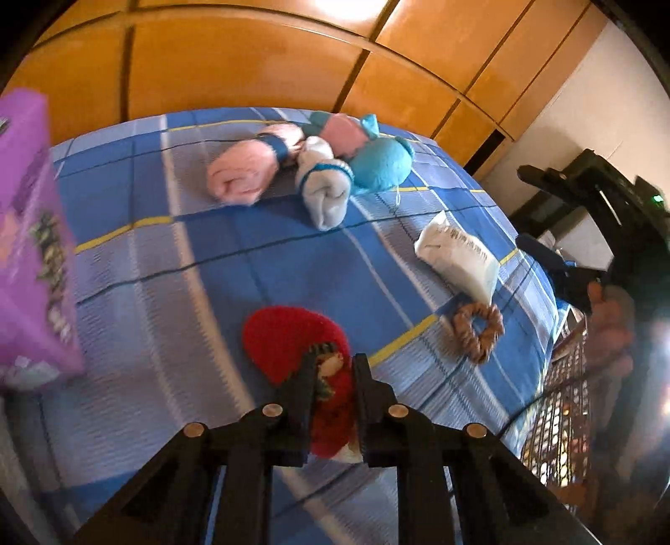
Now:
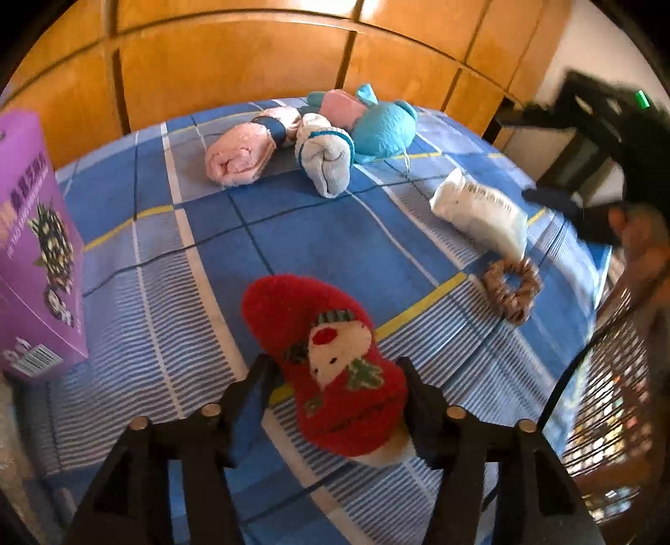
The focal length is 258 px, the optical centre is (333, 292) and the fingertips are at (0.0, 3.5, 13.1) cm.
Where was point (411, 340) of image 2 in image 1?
[386, 375]
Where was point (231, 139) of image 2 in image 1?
[238, 158]
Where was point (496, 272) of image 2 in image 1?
[465, 316]
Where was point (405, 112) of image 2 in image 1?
[404, 150]
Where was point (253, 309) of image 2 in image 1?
[253, 336]
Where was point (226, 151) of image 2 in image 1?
[231, 170]
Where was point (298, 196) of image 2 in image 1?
[295, 225]
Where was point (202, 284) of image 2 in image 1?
[203, 307]
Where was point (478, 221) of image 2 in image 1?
[455, 267]
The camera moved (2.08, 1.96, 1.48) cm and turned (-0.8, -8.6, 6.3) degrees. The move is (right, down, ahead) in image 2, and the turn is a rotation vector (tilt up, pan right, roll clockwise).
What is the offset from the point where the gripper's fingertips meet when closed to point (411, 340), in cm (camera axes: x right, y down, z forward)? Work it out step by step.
Match in image 1: (386, 375)
Lens distortion: small
Without the rotation = (386, 375) rotated by (0.8, 8.6, -6.3) degrees = (437, 366)
Disparity in x = 437 − 411 = 26 px
Pixels from centre = 437 − 333 = 104 px
Depth = (focal length × move right − pixels from centre × move ahead) ÷ disparity = (258 × 2.08 − 104 × 1.48) ÷ 26 = (536.64 − 153.92) ÷ 26 = 382.72 ÷ 26 = 14.7 cm
Right of the camera ≈ 4.7 cm
Down from the camera ≈ 2.9 cm
Offset = (right, down, depth) − fingertips = (4.7, 2.9, 14.7) − (0.0, 3.5, 13.1) = (4.7, -0.6, 1.6) cm
If I closed now, would that point be between the fingertips? no
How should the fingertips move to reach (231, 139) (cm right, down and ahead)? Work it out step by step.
Match in image 1: (238, 158)
Lens distortion: too large to triangulate
Depth ≈ 16.6 cm
Right of the camera ≈ -8.0 cm
Down from the camera ≈ -12.0 cm
Offset = (right, down, depth) − fingertips = (-8.0, -12.0, 16.6) − (0.0, 3.5, 13.1) = (-8.0, -15.5, 3.5) cm
If I closed now, would that point be between the fingertips? no
